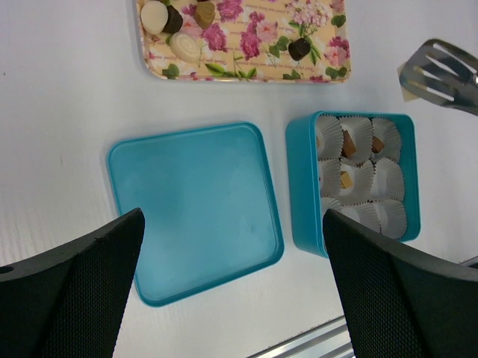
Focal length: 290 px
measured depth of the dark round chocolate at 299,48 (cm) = 39.3
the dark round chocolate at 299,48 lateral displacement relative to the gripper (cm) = 8.7 right
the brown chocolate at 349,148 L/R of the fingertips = right
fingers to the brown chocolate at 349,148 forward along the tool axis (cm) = 22.4
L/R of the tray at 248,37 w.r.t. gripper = right
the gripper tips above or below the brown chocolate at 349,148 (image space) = below
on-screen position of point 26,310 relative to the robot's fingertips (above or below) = below
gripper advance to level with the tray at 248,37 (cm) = 30.1
